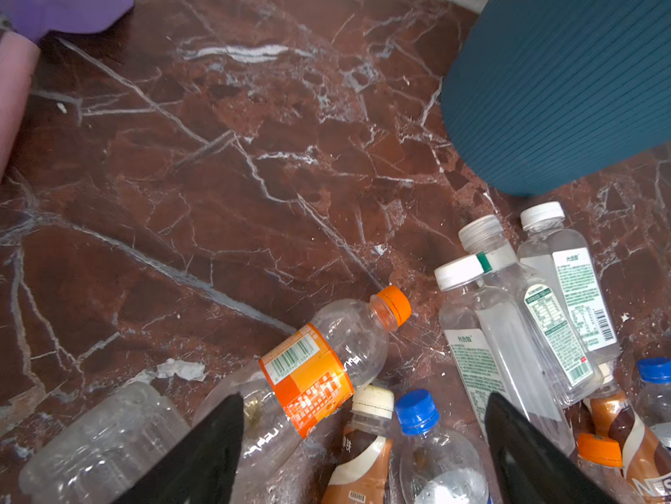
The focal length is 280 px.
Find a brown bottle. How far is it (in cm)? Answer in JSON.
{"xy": [358, 480], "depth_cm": 18.8}
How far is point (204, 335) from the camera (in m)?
0.216
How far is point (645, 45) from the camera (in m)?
0.177
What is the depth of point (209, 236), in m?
0.234
